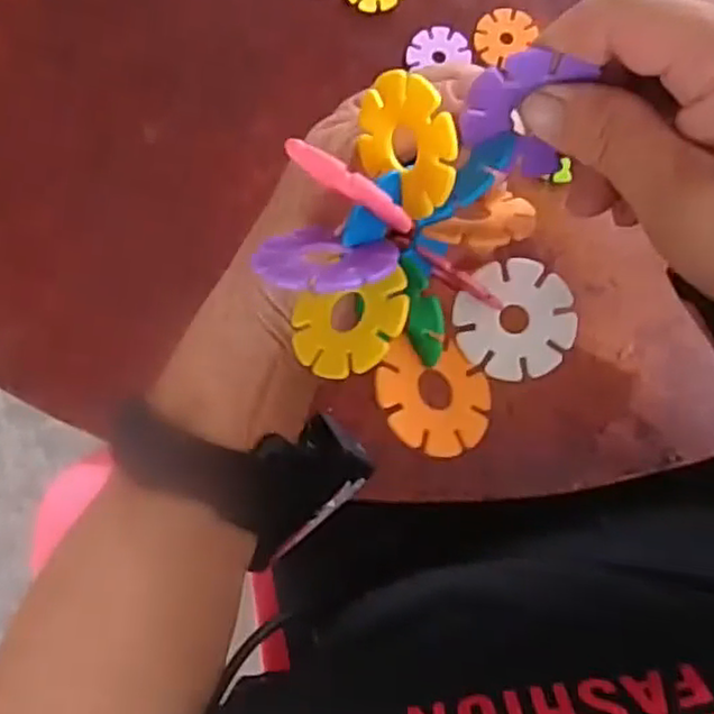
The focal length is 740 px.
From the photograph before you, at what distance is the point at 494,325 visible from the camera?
0.26m

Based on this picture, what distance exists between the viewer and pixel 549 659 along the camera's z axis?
26.0cm

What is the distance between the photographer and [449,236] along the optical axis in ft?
0.79

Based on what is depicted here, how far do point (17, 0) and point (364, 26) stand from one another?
0.595 ft

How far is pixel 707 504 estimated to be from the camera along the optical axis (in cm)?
37.3

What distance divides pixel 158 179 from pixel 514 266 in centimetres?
19.8

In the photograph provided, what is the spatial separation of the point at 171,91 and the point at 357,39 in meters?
0.10

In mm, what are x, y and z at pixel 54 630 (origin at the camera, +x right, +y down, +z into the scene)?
(-106, 94, 260)

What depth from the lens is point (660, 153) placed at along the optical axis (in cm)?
19.4

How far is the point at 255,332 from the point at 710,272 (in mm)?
145

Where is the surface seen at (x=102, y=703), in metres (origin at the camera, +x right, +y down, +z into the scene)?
(-0.090, 0.119, 0.264)

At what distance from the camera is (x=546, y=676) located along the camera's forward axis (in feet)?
0.83

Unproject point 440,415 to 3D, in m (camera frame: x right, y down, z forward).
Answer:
(0.027, 0.018, 0.251)

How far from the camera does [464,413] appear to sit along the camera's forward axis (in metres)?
0.26

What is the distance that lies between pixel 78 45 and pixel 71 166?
0.06 metres

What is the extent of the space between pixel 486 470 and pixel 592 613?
3.28 inches

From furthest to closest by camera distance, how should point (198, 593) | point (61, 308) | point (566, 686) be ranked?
point (61, 308), point (198, 593), point (566, 686)

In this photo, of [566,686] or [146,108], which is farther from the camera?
[146,108]

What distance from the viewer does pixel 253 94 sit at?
369 millimetres

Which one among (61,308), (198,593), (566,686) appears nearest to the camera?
(566,686)

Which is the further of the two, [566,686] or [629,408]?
[629,408]

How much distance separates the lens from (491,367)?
0.26 metres

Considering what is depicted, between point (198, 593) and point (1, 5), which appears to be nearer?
point (198, 593)
